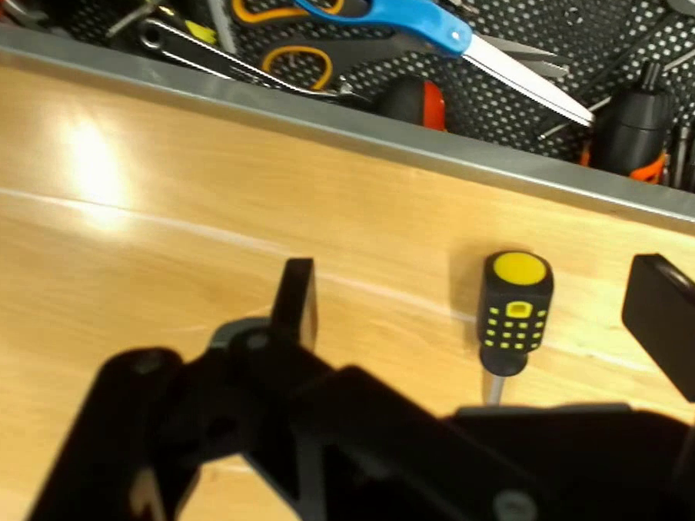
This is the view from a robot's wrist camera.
### Is the surface at (121,116) or the surface at (364,414) the nearer one?
The surface at (364,414) sits closer.

### Would you say the surface at (650,239) is behind the surface at (325,419), depth-wise, from the camera's view?
Yes.

### What is the range offset of the surface at (530,195) behind the surface at (504,511)?
22.9 centimetres more distance.

